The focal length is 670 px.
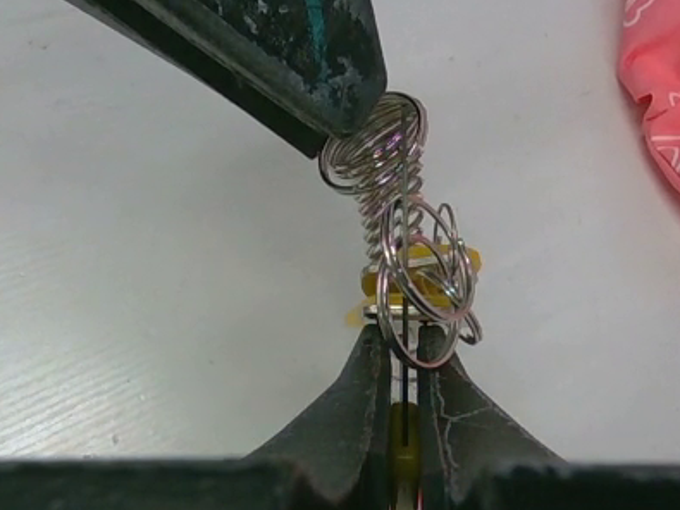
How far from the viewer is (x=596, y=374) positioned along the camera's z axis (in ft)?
0.872

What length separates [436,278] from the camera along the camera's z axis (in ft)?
0.464

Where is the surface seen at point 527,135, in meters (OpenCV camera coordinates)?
(0.089, -0.057, 0.311)

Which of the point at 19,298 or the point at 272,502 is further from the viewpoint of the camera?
the point at 19,298

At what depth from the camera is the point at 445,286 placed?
0.140m

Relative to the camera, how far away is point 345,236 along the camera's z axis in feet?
0.909

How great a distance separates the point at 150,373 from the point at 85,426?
2.7 cm

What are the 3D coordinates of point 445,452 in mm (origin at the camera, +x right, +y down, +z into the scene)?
(12, 23, 78)

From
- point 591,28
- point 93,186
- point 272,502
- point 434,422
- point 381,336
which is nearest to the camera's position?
point 272,502

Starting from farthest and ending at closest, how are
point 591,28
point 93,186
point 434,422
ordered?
point 591,28, point 93,186, point 434,422

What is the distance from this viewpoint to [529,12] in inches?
13.56

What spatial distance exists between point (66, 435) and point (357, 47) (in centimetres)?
18.5

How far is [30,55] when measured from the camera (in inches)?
11.54

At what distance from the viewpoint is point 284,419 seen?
0.245 metres

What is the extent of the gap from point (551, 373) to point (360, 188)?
16.1 cm

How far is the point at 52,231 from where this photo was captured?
0.263m

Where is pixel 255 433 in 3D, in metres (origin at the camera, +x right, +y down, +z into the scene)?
(-0.029, 0.063, 0.242)

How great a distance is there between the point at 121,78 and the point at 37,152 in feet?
0.154

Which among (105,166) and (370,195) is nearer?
(370,195)

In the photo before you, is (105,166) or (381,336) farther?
(105,166)

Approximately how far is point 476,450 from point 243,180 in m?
0.218

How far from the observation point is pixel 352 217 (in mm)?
281

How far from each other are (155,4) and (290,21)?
0.019m
